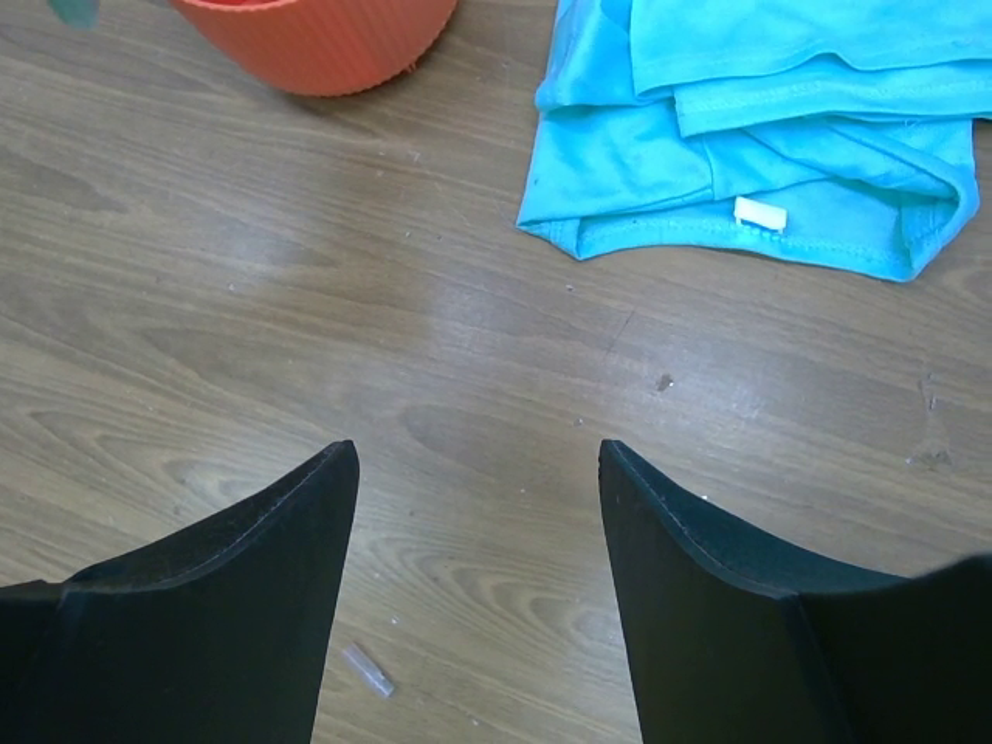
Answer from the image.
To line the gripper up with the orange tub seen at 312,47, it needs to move 0.076 metres to the left.
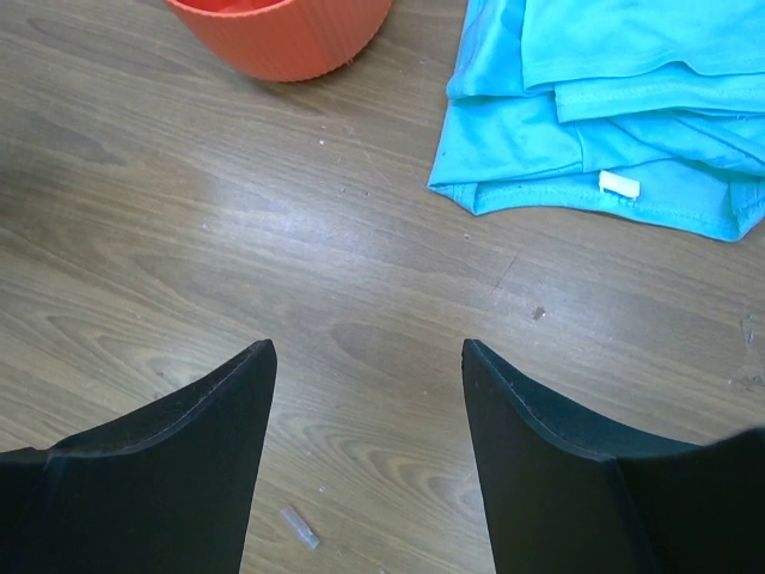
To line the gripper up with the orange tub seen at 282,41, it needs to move 0.051 metres to the left.
